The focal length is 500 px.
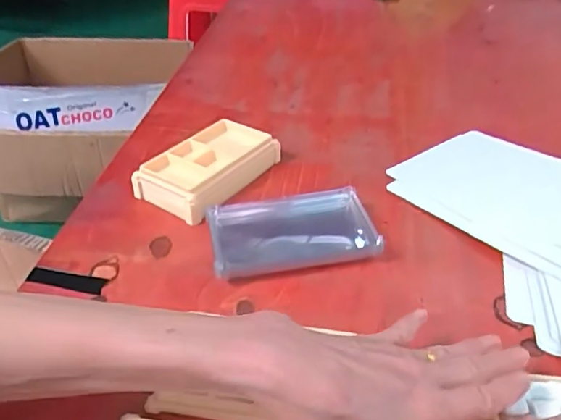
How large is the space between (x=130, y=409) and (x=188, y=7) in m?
2.145

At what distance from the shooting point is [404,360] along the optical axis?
27.4 cm

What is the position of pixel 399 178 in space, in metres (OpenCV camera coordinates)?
(0.125, -0.033, 0.531)

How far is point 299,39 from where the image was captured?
2.787 ft

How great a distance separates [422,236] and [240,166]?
0.189 metres

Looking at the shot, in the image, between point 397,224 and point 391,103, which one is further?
point 391,103

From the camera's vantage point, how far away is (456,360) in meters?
0.297

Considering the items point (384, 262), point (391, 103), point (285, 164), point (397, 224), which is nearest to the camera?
point (384, 262)

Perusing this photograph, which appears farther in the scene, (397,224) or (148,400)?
(397,224)

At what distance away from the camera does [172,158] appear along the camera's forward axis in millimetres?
507

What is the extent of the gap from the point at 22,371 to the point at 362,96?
52.7 cm

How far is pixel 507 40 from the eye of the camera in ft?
2.791

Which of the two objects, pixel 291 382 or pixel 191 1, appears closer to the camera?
pixel 291 382

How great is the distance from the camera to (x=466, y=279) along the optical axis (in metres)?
0.413

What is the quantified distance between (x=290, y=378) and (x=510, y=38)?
812mm

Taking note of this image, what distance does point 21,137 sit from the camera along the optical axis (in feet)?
4.464

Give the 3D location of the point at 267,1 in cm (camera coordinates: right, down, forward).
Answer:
(-2.6, -42.2, 102.0)

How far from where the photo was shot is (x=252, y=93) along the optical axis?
702mm

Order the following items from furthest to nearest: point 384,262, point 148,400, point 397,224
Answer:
point 397,224, point 384,262, point 148,400

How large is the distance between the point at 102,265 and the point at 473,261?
12.41 inches

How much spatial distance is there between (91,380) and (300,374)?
0.106 m

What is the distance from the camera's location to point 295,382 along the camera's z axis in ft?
0.788

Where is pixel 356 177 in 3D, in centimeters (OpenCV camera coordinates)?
(8.1, -3.4, 53.5)
